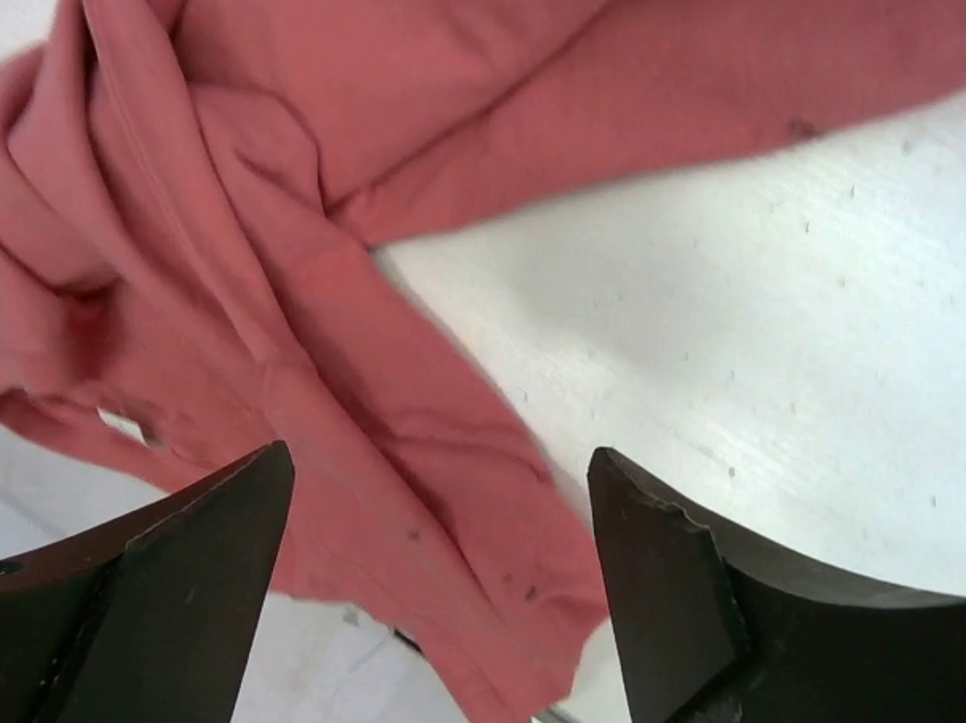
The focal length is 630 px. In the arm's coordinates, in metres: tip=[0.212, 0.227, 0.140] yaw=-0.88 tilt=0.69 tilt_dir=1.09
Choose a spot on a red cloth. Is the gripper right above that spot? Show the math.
Red cloth: pixel (182, 174)
Where the gripper would land: (540, 359)
Error right in the image ≈ -0.123 m
Error up in the image ≈ 0.071 m
Image right, in the arm's axes = (cos(yaw), sin(yaw)) = (cos(-0.88), sin(-0.88)) = (0.637, -0.771)
Image up, in the arm's axes = (-sin(yaw), cos(yaw)) = (0.771, 0.637)
Move = error right * image right + error up * image up = -0.123 * (0.637, -0.771) + 0.071 * (0.771, 0.637) = (-0.024, 0.140) m
Target = tip + move = (0.212, 0.227) + (-0.024, 0.140) = (0.188, 0.367) m
Length of the move = sqrt((-0.024)^2 + 0.140^2) = 0.142 m
Lined up (within 0.02 m)? 0.142 >= 0.02, so no
